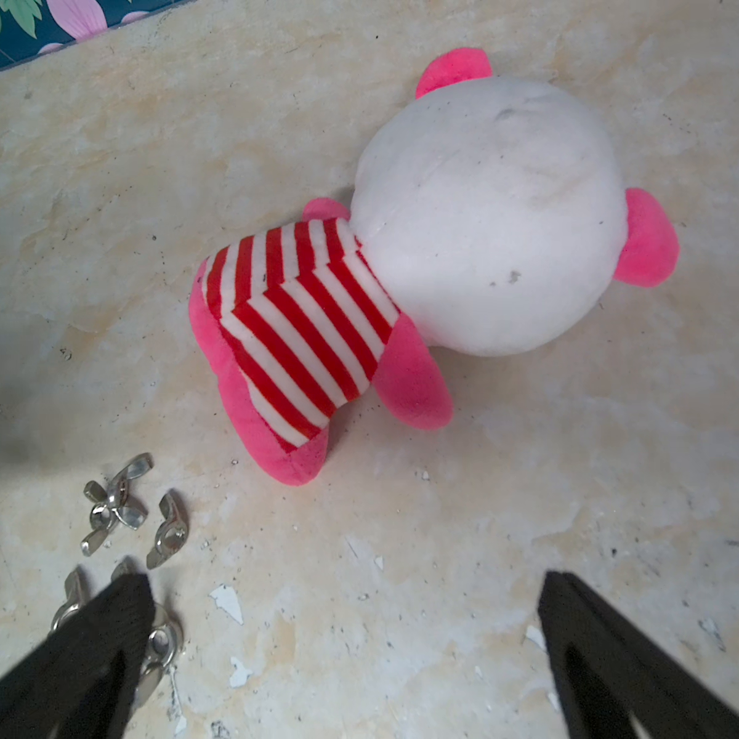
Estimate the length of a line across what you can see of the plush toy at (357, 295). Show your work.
Physical size ≈ 16.8 cm
Opposite edges: (218, 388), (605, 133)
Apparent size = √((605 - 218)² + (388 - 133)²) = 463 px
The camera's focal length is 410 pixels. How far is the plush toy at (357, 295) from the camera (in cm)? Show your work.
Distance from the camera = focal length × physical size / apparent size = 410 × 16.8 / 463 = 14.9 cm
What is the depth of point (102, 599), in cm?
9.3
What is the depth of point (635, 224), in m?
0.15
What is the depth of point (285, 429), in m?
0.17
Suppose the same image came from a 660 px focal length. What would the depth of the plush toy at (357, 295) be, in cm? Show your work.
Distance from the camera = focal length × physical size / apparent size = 660 × 16.8 / 463 = 23.9 cm
